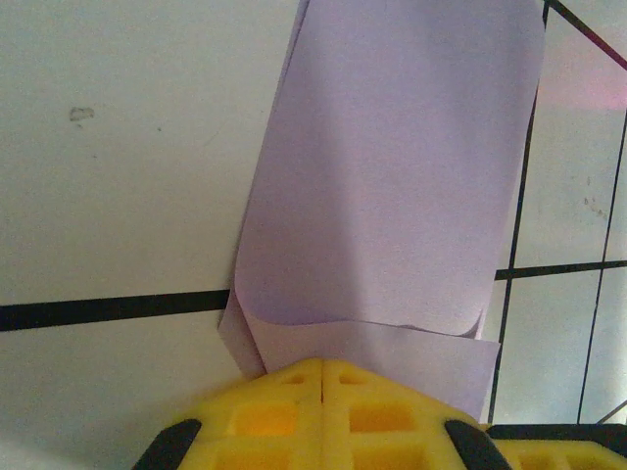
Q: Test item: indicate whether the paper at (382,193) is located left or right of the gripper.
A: right
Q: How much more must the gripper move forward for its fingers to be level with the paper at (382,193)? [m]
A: 0.027
